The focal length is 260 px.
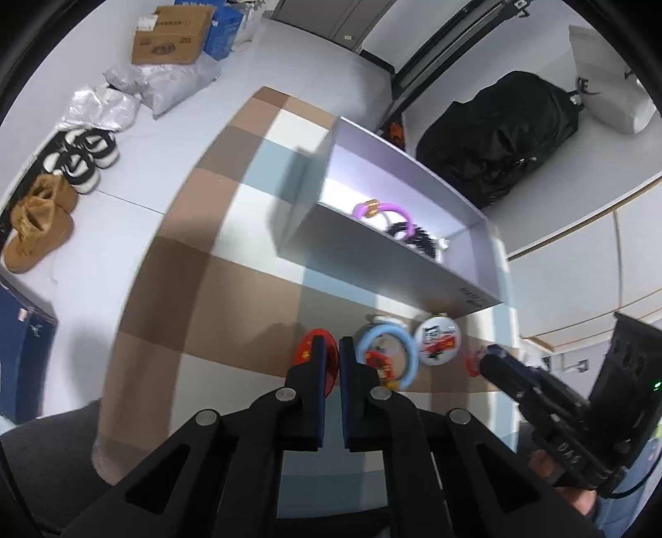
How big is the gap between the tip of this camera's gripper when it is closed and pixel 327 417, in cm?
5.4

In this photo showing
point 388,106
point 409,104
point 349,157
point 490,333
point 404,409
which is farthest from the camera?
point 388,106

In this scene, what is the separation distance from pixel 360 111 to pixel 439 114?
43.7 centimetres

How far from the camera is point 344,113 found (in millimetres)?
1031

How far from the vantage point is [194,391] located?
0.116 m

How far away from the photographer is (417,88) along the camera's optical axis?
738 millimetres

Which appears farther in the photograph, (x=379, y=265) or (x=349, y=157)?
(x=349, y=157)

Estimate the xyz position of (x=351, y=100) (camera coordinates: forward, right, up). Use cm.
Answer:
(111.4, 11.2, 97.6)

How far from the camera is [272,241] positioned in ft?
0.558

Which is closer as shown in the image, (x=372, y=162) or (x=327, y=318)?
(x=327, y=318)

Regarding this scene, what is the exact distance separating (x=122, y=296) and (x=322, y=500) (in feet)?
1.841

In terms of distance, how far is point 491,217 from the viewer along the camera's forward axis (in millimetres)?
516

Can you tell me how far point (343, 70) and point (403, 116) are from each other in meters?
0.598

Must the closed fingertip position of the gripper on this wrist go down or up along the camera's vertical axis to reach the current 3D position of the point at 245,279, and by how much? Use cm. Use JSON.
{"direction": "up", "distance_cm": 3.7}

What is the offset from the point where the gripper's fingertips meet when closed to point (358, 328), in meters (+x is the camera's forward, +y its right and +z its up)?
(0.051, 0.021, 0.002)

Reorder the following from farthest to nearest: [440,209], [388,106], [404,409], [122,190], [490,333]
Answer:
[388,106]
[122,190]
[490,333]
[440,209]
[404,409]

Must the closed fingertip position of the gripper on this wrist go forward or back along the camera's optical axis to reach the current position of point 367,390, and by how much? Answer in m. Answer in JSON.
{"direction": "back", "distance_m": 0.046}

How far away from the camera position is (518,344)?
0.979 ft

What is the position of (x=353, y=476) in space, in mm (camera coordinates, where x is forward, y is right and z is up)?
(137, 16, -133)

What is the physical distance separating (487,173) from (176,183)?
2.504 feet

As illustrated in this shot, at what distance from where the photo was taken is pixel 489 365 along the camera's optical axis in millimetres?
142

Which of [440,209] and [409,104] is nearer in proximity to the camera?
[440,209]

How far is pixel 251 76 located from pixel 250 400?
126.8cm

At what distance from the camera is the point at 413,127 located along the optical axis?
40.54 inches

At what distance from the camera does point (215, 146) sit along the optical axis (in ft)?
0.559

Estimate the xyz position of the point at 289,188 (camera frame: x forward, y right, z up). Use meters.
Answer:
(0.192, -0.032, 0.074)

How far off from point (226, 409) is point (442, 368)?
0.600 feet
